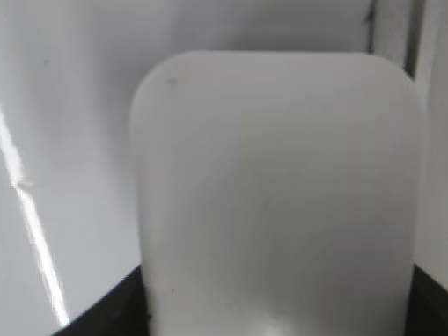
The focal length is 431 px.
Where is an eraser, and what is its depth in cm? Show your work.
Position in the image: (276, 192)
Edge pixels: (140, 236), (414, 236)
Size in the image = 414 − 140 = 274 px
Physical size ≈ 6.0 cm
Distance = focal length × physical size / size in the image = 431 × 6.0 / 274 = 9.4 cm
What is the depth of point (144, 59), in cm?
13.4
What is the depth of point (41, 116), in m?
0.14
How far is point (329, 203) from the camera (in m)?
0.09
